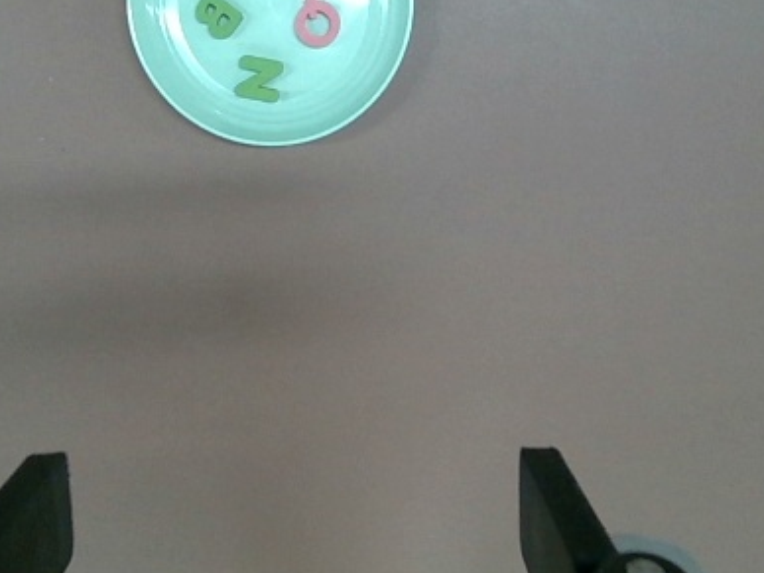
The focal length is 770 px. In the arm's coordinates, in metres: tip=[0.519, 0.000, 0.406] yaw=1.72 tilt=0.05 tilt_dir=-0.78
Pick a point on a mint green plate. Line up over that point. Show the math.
Mint green plate: pixel (264, 73)
Where the gripper would land: (345, 187)
Error right in the image ≈ -0.057 m
Error up in the image ≈ 0.084 m
Image right, in the arm's axes = (cos(yaw), sin(yaw)) = (cos(1.72), sin(1.72)) = (-0.149, 0.989)
Image up, in the arm's axes = (-sin(yaw), cos(yaw)) = (-0.989, -0.149)
Move = error right × image right + error up × image up = -0.057 × (-0.149, 0.989) + 0.084 × (-0.989, -0.149) = (-0.075, -0.069) m
Goal = tip + move = (0.519, 0.000) + (-0.075, -0.069) = (0.444, -0.069) m
Distance to move = √((-0.075)² + (-0.069)²) = 0.102 m
Lined up before the move (within 0.02 m)? 0.102 ≥ 0.02, so no
